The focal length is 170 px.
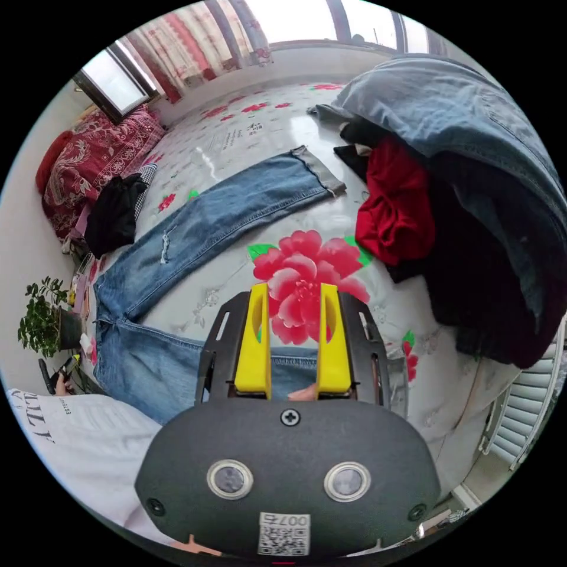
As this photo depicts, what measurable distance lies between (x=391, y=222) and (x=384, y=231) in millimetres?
20

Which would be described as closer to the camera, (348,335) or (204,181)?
(348,335)

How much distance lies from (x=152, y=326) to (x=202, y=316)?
6.63 inches

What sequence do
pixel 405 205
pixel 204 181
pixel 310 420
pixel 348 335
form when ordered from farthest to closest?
pixel 204 181 > pixel 405 205 > pixel 348 335 > pixel 310 420

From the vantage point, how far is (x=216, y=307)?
0.287 meters

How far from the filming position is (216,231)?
0.319m

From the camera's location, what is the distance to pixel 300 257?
0.275 metres

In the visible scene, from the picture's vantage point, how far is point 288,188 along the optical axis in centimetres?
30.8

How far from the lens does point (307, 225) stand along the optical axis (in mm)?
287

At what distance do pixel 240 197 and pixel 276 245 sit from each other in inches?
6.23

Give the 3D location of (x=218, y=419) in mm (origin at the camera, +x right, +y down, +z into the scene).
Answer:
(-22, 42, 43)

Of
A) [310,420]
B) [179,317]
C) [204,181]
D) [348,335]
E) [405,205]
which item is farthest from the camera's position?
[204,181]

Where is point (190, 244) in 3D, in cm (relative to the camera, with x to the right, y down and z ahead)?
(-21.4, -10.5, 33.6)

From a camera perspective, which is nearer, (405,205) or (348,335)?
(348,335)

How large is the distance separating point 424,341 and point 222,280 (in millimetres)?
363

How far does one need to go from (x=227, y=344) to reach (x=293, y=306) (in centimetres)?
18.7

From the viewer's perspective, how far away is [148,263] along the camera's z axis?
0.366 metres

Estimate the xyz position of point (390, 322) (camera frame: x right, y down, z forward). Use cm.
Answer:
(16.1, 4.9, 22.0)

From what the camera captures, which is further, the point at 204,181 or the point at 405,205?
the point at 204,181

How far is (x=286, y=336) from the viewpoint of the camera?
0.249 metres

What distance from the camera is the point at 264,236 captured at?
0.985ft

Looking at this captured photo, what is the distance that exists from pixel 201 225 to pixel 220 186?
125mm

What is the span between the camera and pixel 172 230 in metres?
0.369
